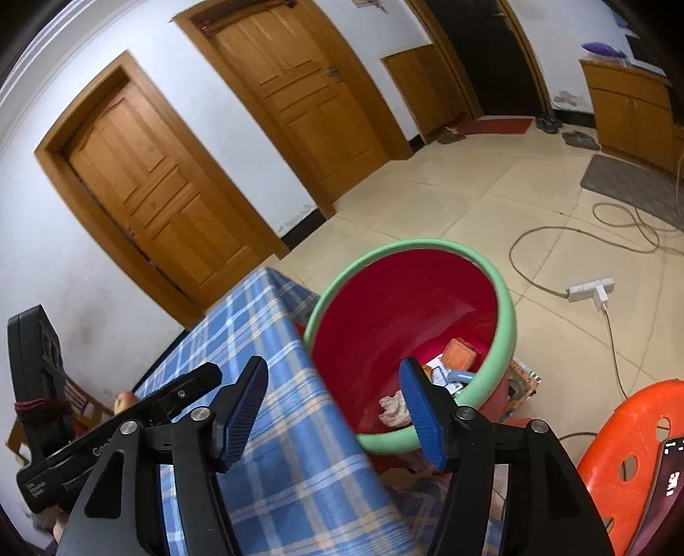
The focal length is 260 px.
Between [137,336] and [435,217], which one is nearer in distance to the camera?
[435,217]

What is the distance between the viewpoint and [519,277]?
2.490ft

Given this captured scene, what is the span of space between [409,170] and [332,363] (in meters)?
1.87

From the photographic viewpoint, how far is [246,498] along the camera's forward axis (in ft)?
0.57

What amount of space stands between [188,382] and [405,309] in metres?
0.31

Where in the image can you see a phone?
(669, 478)

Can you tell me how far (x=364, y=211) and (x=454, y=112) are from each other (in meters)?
1.54

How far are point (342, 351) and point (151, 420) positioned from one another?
0.29m

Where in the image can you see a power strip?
[589, 288]

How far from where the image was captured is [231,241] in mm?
1891

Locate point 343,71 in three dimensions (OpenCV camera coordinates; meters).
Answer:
(0.057, -1.771, 1.570)

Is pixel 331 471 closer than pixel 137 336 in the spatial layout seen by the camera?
Yes

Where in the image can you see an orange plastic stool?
[632, 432]

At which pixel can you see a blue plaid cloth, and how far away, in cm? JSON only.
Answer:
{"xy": [265, 342], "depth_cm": 32.1}

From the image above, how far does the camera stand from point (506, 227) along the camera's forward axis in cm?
93.6

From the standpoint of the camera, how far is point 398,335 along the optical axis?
0.41 metres

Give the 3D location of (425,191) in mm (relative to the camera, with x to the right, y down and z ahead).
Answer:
(546, -620, 1474)

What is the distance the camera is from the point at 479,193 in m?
1.19

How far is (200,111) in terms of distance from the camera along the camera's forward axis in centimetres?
121.8

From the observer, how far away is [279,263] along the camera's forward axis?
1.86 meters

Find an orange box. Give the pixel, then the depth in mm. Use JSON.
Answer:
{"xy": [460, 352], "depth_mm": 386}

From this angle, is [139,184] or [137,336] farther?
[137,336]
